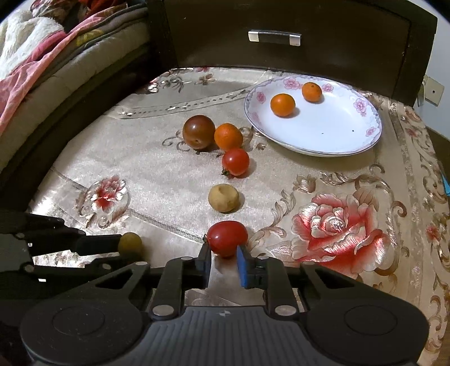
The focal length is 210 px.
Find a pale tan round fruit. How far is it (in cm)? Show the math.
Pixel: (224, 196)
Endpoints: (208, 198), (238, 198)
Apparent size = 238 - 208 = 30 px
Actual size: about 2.9 cm
Depth = focal length * actual size / apparent size = 210 * 2.9 / 30 = 20.3 cm
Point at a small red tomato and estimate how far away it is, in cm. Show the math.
Pixel: (235, 160)
Endpoints: (235, 148), (235, 176)
Apparent size = 176 - 148 = 28 px
Actual size: about 2.9 cm
Depth = focal length * actual size / apparent size = 210 * 2.9 / 28 = 21.8 cm
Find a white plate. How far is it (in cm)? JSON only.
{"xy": [342, 125], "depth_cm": 23.6}
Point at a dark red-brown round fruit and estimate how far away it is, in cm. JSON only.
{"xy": [199, 129], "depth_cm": 23.0}
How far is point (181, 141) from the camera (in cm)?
26.9
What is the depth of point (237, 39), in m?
0.303
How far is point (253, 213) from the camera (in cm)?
19.7
